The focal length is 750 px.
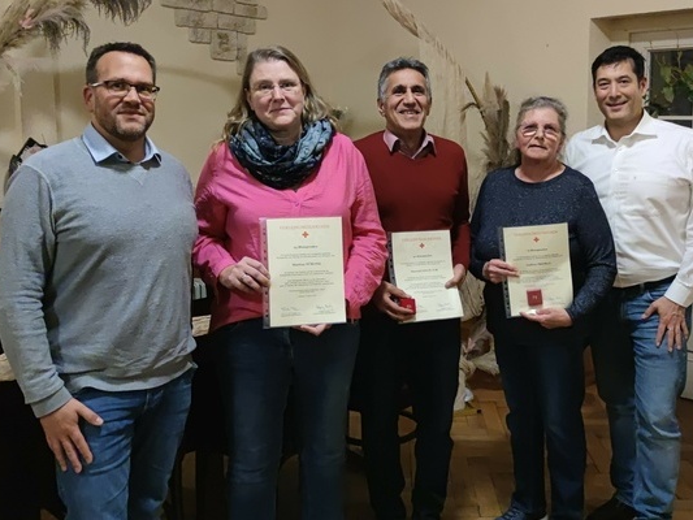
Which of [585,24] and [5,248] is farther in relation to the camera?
[585,24]

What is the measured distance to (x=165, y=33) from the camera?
3.95 metres

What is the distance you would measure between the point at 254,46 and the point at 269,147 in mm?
2821

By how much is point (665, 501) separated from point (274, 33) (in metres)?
3.37

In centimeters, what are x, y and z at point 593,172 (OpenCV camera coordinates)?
(72, -26, 218)

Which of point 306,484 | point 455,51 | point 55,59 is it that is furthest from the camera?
point 455,51

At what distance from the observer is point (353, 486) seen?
8.97ft

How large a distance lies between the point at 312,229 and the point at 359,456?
1.44 metres

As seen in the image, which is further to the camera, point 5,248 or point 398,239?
point 398,239

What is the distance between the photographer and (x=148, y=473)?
1631 mm

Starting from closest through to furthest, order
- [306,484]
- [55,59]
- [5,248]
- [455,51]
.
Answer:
[5,248]
[306,484]
[55,59]
[455,51]

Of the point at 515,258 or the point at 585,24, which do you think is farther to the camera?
the point at 585,24

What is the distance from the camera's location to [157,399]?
5.14 ft

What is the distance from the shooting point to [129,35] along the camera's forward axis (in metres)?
3.79

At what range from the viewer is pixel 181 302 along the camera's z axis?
1.58 meters

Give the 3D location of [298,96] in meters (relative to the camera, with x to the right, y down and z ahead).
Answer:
(-0.11, -0.39, 1.80)

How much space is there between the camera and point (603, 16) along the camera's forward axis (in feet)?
11.5

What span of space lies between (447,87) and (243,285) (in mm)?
2282

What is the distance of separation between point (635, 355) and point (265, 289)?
1136 mm

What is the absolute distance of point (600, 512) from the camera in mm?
2410

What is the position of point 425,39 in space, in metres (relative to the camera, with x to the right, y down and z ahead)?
(0.38, -1.07, 3.63)

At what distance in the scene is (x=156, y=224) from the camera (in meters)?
1.49

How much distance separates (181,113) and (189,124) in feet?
0.24
